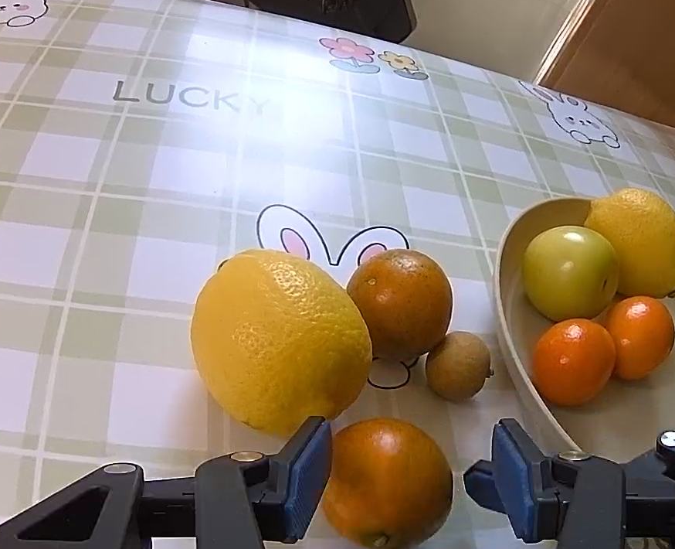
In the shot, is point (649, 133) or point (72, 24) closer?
point (72, 24)

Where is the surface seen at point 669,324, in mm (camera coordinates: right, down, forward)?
(155, 23, 238)

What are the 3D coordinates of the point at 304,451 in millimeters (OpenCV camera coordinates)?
(-7, 37, 119)

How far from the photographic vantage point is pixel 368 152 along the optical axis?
31.7cm

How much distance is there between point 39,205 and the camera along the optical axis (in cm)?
22.9

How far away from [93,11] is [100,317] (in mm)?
248

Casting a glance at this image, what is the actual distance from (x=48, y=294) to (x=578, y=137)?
0.384 metres

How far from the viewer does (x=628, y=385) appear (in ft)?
0.829

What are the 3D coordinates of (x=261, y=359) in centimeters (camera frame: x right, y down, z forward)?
(-2.2, 2.5, 16.6)

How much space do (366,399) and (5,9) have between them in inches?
13.70

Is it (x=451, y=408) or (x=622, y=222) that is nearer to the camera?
(x=451, y=408)

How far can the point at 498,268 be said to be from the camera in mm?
243

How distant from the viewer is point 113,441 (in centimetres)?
17.8

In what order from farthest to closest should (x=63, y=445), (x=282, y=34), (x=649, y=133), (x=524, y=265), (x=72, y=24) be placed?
(x=649, y=133), (x=282, y=34), (x=72, y=24), (x=524, y=265), (x=63, y=445)

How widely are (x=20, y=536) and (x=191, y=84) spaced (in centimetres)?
28.6

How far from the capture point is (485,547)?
0.189 m

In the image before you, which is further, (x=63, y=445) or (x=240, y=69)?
(x=240, y=69)

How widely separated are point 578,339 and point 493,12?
125.6cm

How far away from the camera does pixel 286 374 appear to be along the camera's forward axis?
6.53 inches

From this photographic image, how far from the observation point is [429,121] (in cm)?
36.0

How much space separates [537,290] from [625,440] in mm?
81

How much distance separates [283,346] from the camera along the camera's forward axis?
0.167 metres

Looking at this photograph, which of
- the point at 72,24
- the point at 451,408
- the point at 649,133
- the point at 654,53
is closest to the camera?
the point at 451,408
